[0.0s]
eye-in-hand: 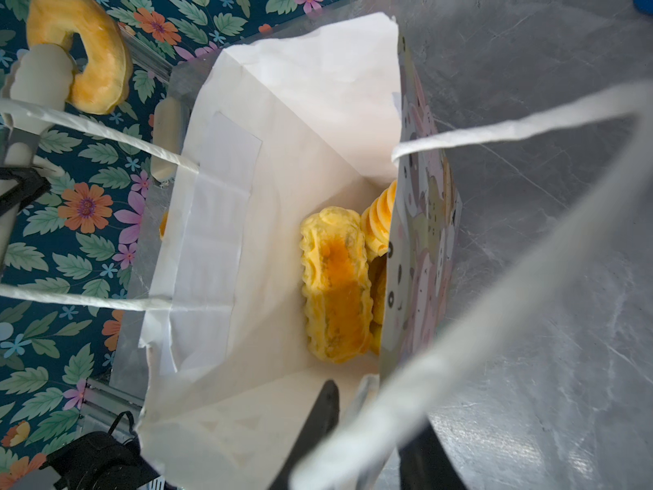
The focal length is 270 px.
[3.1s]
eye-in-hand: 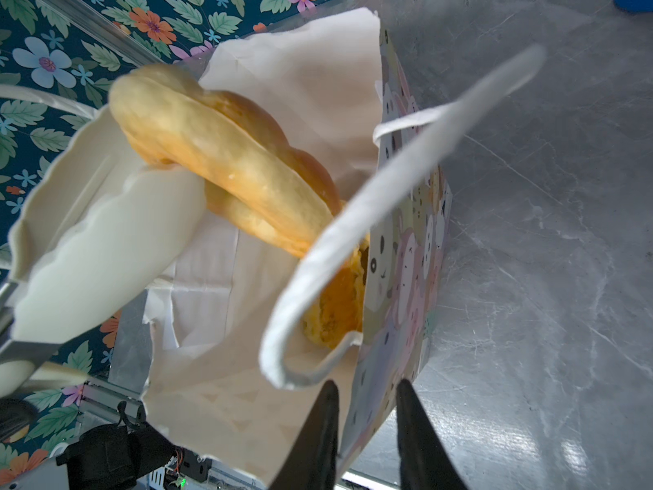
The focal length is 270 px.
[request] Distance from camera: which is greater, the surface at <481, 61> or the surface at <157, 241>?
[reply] surface at <481, 61>
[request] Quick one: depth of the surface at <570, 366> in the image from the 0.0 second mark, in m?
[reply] 0.254
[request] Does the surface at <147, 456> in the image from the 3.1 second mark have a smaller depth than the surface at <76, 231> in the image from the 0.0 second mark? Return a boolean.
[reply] True
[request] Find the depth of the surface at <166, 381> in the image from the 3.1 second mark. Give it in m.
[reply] 0.172
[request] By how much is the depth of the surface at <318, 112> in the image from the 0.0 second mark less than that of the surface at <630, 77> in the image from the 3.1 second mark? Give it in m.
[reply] 0.062
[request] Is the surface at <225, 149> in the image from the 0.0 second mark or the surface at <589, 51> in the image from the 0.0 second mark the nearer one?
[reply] surface at <225, 149> in the image from the 0.0 second mark
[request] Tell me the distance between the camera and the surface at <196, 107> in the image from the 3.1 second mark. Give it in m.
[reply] 0.104
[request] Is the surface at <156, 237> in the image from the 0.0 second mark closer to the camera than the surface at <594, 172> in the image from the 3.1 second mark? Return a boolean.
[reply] False
